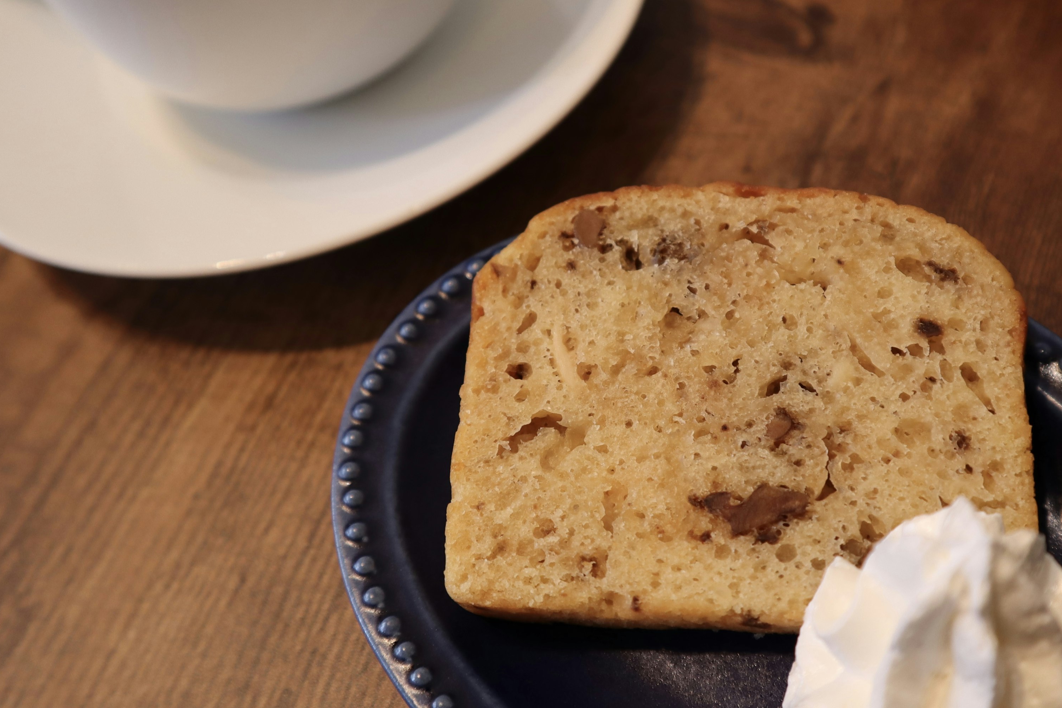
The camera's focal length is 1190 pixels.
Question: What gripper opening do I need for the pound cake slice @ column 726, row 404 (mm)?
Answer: 86

